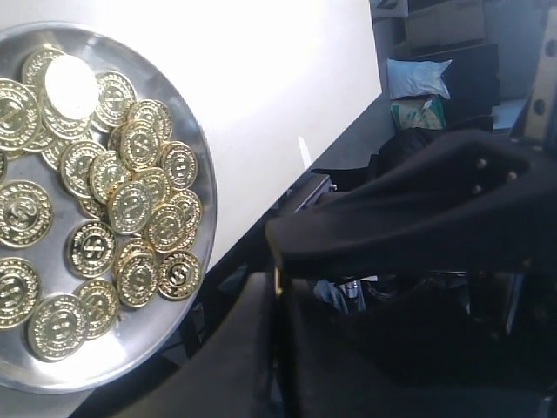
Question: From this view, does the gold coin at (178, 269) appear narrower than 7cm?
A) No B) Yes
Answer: B)

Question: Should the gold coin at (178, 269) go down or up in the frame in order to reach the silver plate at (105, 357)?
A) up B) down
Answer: B)

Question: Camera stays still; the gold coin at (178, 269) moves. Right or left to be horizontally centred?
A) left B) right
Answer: B)

